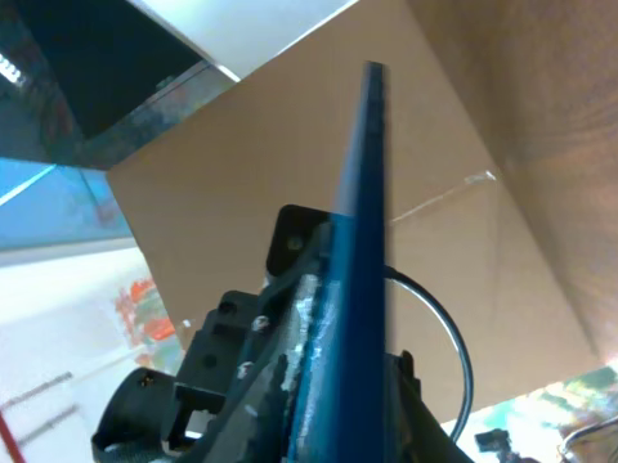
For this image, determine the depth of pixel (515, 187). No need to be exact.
70 cm.

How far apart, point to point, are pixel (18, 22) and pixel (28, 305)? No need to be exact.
181 cm.

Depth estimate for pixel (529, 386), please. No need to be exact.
76 cm.

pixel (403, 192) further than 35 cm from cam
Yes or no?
Yes.

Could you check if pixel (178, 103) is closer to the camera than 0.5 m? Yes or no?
No.

